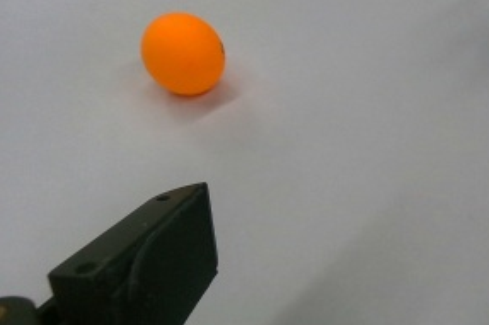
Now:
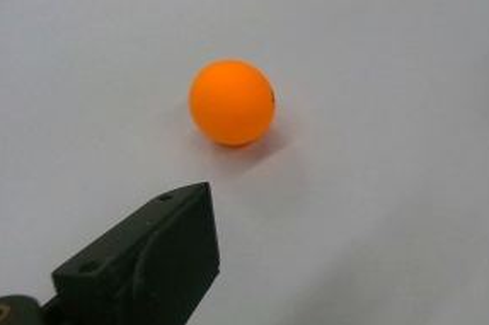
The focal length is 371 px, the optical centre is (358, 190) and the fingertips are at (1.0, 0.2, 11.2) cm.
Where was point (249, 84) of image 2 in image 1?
[199, 36]
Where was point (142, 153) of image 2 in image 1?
[98, 106]
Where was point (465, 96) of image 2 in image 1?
[405, 54]
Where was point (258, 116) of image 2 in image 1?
[209, 67]
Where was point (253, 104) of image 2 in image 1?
[203, 56]
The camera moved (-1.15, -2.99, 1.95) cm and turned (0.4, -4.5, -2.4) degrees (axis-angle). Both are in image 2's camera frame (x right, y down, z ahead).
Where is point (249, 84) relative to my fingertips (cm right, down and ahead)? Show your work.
Match in image 1: (199, 36)
Lens distortion: small
Without the rotation = (199, 36) rotated by (-0.4, 4.5, 2.4) degrees = (239, 38)
Disparity in y = 38 − 84 = -46 px
Pixels from centre = 38 − 190 = -152 px
Depth = (focal length × move down − pixels from centre × move ahead) / disparity = (371 × (-2.99) − (-152) × 1.95) / (-46) = (-1109.29 − (-296.4)) / (-46) = -812.89 / (-46) = 17.7 cm
Right of the camera = (x − centre x) × depth / focal length = (249 − 358) × 17.7 / 371 = -5.2 cm
Down from the camera = (y − centre y) × depth / focal length = (84 − 190) × 17.7 / 371 = -5.1 cm
From the fingertips = (right, down, depth) − fingertips = (-5.2, -5.1, 17.7) − (1.0, 0.2, 11.2) = (-6.2, -5.3, 6.5) cm
Would closing now pinch that exact spot? no
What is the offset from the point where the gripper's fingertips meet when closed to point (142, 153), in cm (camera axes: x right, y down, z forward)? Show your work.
Match in image 1: (98, 106)
Lens distortion: small
Without the rotation = (98, 106) rotated by (-0.4, 4.5, 2.4) degrees = (143, 103)
Disparity in y = 103 − 153 = -50 px
Pixels from centre = 103 − 190 = -87 px
Depth = (focal length × move down − pixels from centre × move ahead) / disparity = (371 × (-2.99) − (-87) × 1.95) / (-50) = (-1109.29 − (-169.65)) / (-50) = -939.64 / (-50) = 18.8 cm
Right of the camera = (x − centre x) × depth / focal length = (142 − 358) × 18.8 / 371 = -10.9 cm
Down from the camera = (y − centre y) × depth / focal length = (153 − 190) × 18.8 / 371 = -1.9 cm
From the fingertips = (right, down, depth) − fingertips = (-10.9, -1.9, 18.8) − (1.0, 0.2, 11.2) = (-11.9, -2.1, 7.6) cm
Would closing now pinch that exact spot? no
